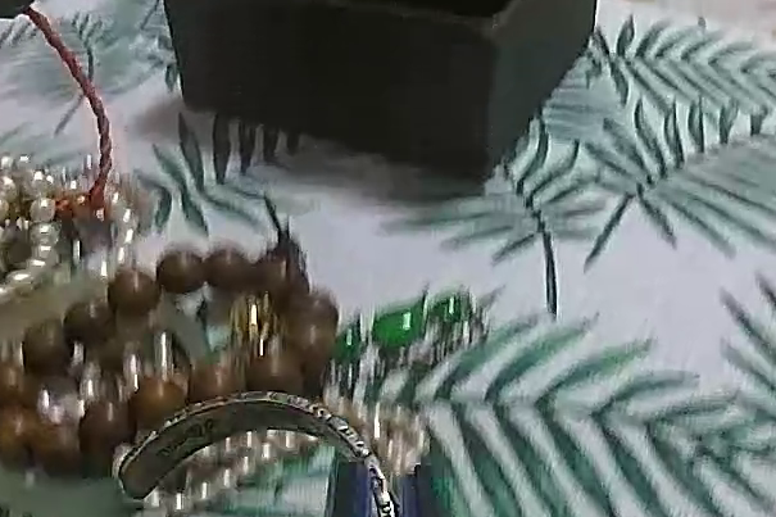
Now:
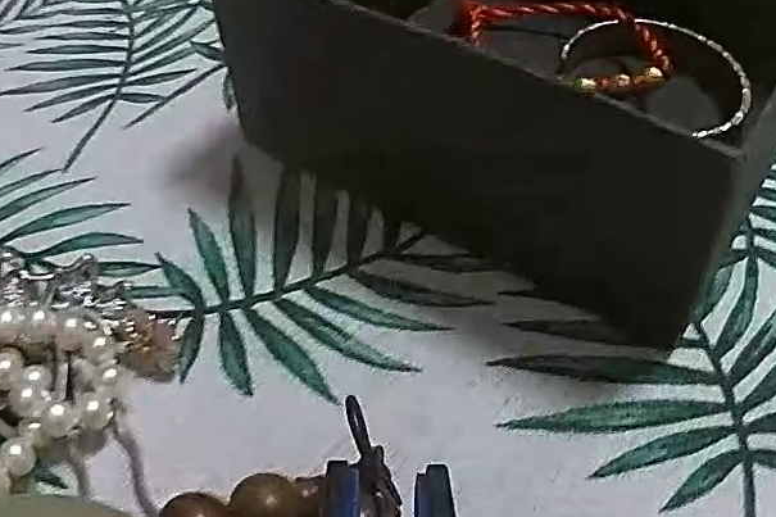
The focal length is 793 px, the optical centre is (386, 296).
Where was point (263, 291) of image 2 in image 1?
[209, 179]
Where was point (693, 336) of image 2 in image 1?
[501, 174]
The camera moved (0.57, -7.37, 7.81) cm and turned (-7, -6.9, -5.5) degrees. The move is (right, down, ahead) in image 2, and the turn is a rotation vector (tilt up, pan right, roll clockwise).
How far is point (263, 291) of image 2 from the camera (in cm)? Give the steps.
In image 1: (209, 179)
Lens distortion: small
Without the rotation = (209, 179) rotated by (7, 6.9, 5.5) degrees = (320, 69)
Disparity in y = 69 - 291 = -222 px
Pixels from centre = 69 - 296 = -227 px
Depth = (focal length · move down - pixels from centre · move ahead) / disparity = (793 · (-7.37) - (-227) · 7.81) / (-222) = (-5844.41 - (-1772.87)) / (-222) = -4071.54 / (-222) = 18.3 cm
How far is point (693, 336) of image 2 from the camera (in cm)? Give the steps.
In image 1: (501, 174)
Lens distortion: too large to triangulate
Depth ≈ 16.5 cm
